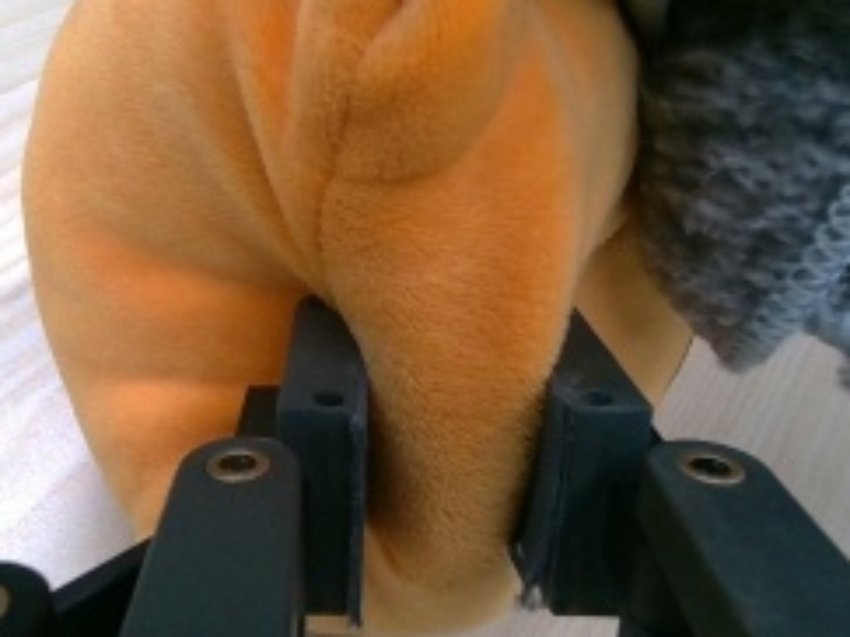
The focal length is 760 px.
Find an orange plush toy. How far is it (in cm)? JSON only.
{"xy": [334, 117], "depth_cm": 7.1}
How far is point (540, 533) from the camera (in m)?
0.082
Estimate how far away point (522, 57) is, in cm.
7.3
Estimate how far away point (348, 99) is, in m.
0.070
